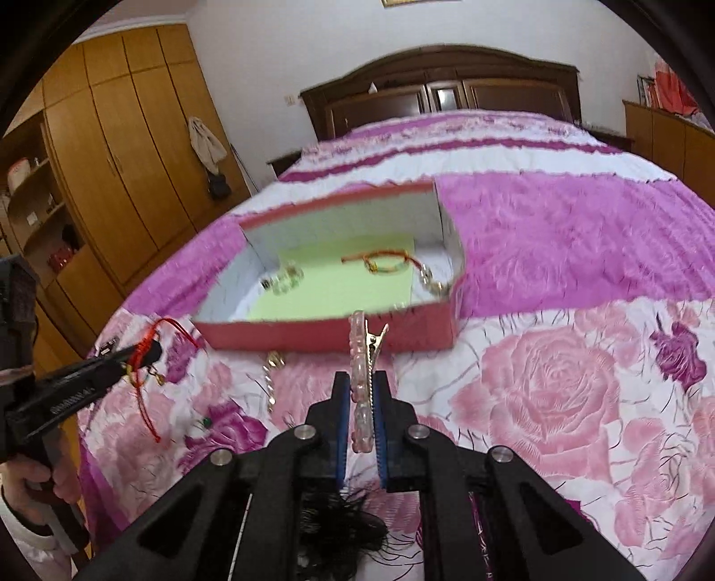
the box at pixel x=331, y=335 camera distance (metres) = 0.22
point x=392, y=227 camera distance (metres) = 0.32
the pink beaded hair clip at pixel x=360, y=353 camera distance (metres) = 0.12
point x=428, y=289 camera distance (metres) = 0.26
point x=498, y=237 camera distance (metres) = 0.29
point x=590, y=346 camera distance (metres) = 0.16
